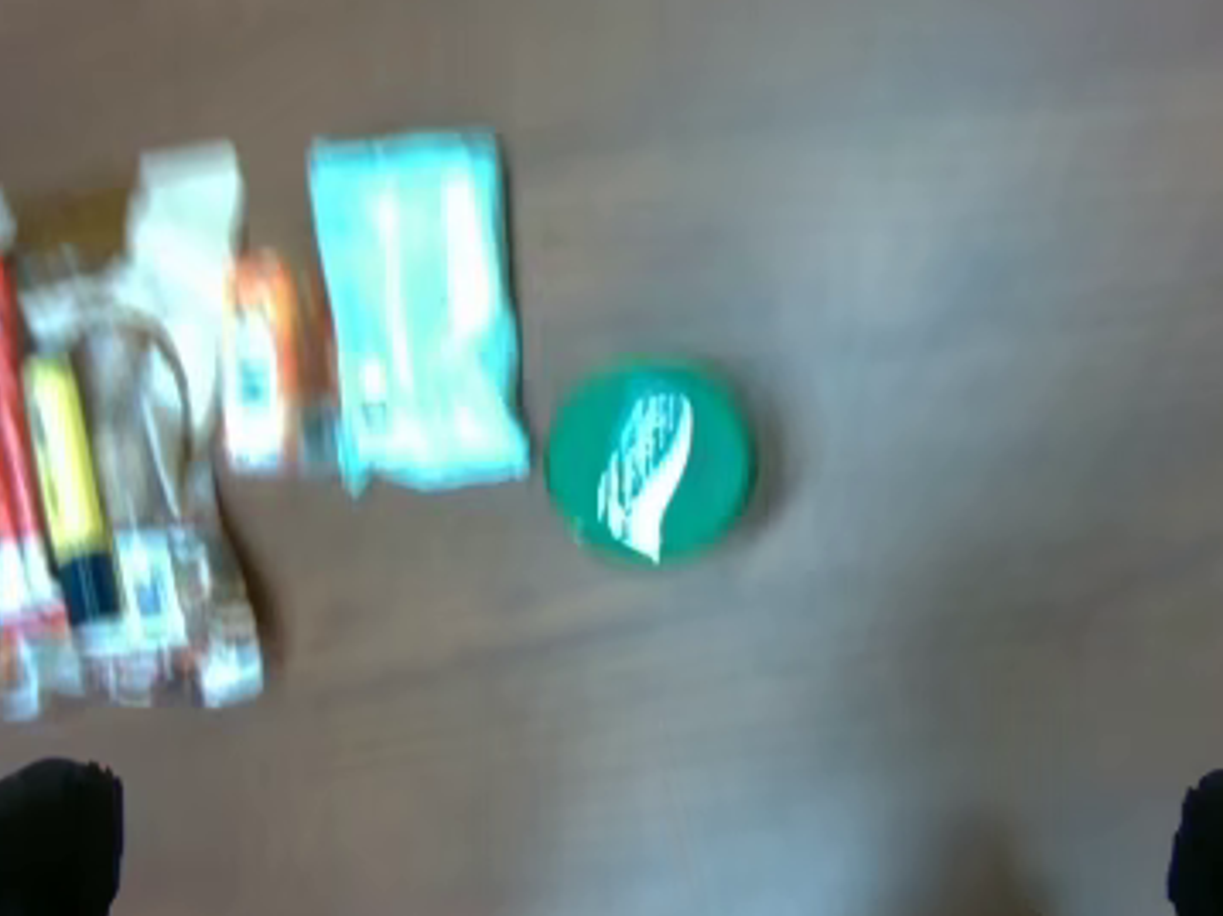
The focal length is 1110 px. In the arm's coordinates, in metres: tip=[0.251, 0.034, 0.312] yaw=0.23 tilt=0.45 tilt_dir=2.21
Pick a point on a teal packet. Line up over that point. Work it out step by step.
Teal packet: pixel (404, 193)
Going straight down, the gripper lands at: (817, 500)
Offset right in the image ≈ -0.154 m
Offset up in the image ≈ 0.113 m
Image right, in the arm's axes = (cos(yaw), sin(yaw)) = (cos(0.23), sin(0.23)) = (0.974, 0.228)
Image up, in the arm's axes = (-sin(yaw), cos(yaw)) = (-0.228, 0.974)
Move = offset right × image right + offset up × image up = -0.154 × (0.974, 0.228) + 0.113 × (-0.228, 0.974) = (-0.176, 0.075) m
New position = tip + move = (0.251, 0.034) + (-0.176, 0.075) = (0.075, 0.109) m
Length of the move = √((-0.176)² + 0.075²) = 0.191 m
Lined up to begin with (within 0.02 m)? 0.191 ≥ 0.02, so no
